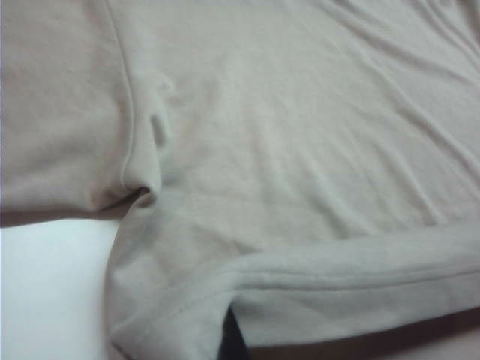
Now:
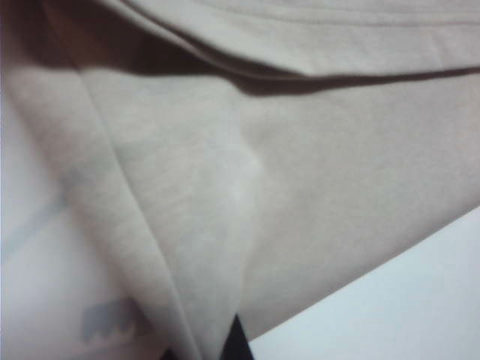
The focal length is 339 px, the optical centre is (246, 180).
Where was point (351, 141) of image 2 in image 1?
out of view
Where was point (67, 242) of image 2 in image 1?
out of view
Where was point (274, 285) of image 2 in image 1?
out of view
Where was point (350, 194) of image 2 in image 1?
out of view
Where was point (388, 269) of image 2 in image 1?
out of view
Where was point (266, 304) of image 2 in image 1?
out of view
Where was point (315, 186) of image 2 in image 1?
out of view
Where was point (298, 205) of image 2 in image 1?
out of view
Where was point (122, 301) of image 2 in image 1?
out of view
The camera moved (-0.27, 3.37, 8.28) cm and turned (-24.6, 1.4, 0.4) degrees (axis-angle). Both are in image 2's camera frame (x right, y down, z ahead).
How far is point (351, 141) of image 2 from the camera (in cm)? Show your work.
In image 1: out of view, so can't triangulate
Depth ≈ 14.5 cm
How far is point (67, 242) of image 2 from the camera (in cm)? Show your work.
In image 1: out of view, so can't triangulate
Depth ≈ 9.6 cm
